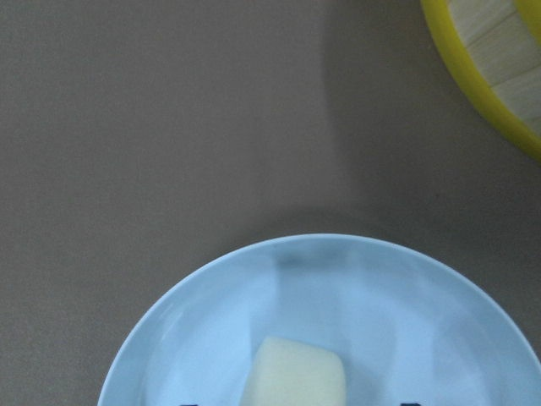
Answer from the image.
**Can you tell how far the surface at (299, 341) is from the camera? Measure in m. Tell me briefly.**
The camera is 0.173 meters from the surface at (299, 341).

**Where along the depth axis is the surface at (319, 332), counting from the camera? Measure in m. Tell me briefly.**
It's 0.173 meters away.

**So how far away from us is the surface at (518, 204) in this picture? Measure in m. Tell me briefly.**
Roughly 0.175 meters.

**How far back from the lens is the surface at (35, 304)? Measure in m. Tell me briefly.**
It's about 0.184 meters away.

